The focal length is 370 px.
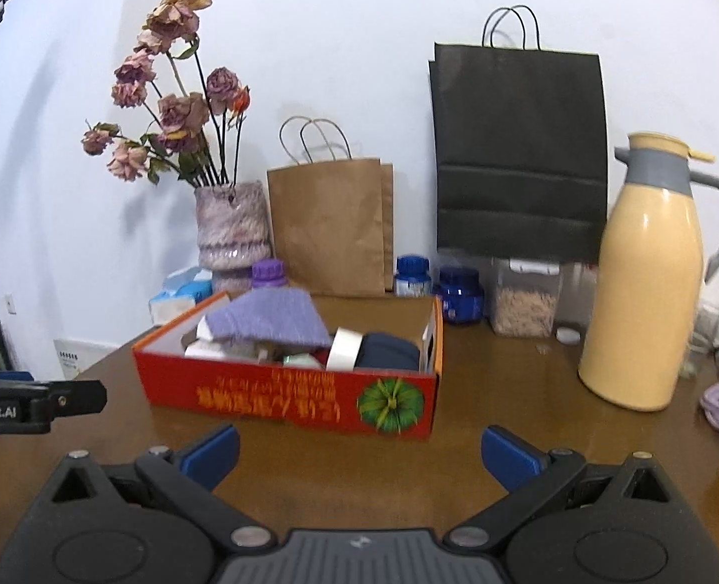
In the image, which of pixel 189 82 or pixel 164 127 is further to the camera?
pixel 189 82

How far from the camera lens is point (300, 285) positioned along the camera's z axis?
0.643 m

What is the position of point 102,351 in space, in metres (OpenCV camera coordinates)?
(-0.778, 0.153, 0.919)

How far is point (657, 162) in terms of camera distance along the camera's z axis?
0.286 m

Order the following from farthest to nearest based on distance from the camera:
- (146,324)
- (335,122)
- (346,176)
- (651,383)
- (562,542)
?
(146,324) → (335,122) → (346,176) → (651,383) → (562,542)

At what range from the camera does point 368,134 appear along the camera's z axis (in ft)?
2.002

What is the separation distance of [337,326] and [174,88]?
2.095ft

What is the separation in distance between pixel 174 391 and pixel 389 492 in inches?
9.87

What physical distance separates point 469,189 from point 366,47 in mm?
334

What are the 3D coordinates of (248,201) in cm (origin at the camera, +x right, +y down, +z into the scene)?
(-18.5, -15.5, 59.2)

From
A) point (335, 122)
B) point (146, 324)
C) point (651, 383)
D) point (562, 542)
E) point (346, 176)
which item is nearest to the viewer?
point (562, 542)

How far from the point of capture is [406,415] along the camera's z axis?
30.8cm

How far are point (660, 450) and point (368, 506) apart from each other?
301 mm

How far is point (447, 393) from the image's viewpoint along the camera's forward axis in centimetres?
39.3

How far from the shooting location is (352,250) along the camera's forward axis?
59.0cm

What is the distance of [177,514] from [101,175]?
101.2 centimetres

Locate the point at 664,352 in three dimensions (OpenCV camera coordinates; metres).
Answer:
(0.337, 0.054, 0.304)

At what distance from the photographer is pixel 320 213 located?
59.4 centimetres

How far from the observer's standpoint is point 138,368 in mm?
357

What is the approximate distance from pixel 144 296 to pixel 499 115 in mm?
860

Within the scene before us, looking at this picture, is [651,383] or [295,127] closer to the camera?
[651,383]

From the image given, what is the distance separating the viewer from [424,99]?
0.571 meters

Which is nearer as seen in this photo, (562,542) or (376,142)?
(562,542)
